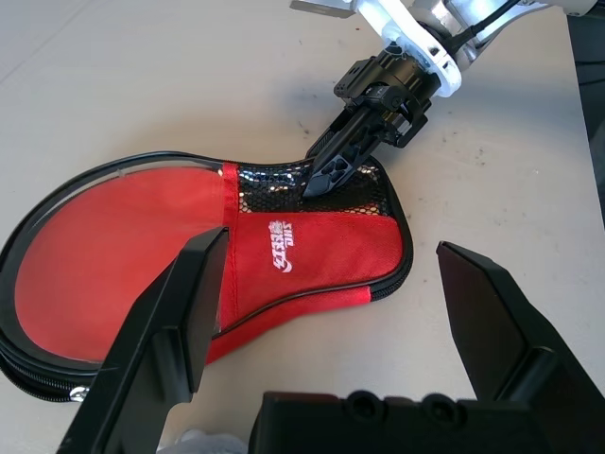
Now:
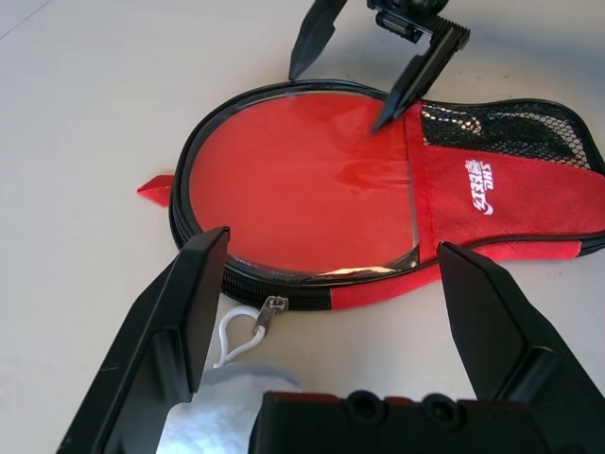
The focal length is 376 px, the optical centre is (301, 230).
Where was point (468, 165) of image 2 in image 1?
[271, 225]
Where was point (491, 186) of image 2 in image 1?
[291, 243]
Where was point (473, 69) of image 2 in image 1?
[303, 123]
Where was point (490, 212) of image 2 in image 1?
[288, 269]
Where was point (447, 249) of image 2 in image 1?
on the gripper
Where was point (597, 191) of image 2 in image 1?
[387, 234]
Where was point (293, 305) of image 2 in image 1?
hidden
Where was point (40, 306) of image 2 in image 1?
out of view
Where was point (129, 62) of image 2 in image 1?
out of view
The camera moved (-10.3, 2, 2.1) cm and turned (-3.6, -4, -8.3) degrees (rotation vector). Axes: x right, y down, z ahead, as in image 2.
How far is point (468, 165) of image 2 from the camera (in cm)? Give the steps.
Same point in image 1: (271, 225)
Lens distortion: small
Without the rotation = (271, 225) rotated by (3.6, 4, 8.3) degrees = (300, 199)
Disparity in x = 300 - 468 = -168 px
Pixels from centre = 300 - 301 = -1 px
Depth = (focal length * move right - pixels from centre * move ahead) / disparity = (376 * (-10.3) - (-1) * 2.1) / (-168) = (-3872.8 - (-2.1)) / (-168) = -3870.7 / (-168) = 23.0 cm
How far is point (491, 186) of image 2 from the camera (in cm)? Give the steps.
Same point in image 1: (291, 243)
Lens distortion: small
Without the rotation = (291, 243) rotated by (3.6, 4, 8.3) degrees = (317, 220)
Disparity in x = 317 - 491 = -174 px
Pixels from centre = 317 - 301 = 16 px
Depth = (focal length * move right - pixels from centre * move ahead) / disparity = (376 * (-10.3) - 16 * 2.1) / (-174) = (-3872.8 - 33.6) / (-174) = -3906.4 / (-174) = 22.5 cm
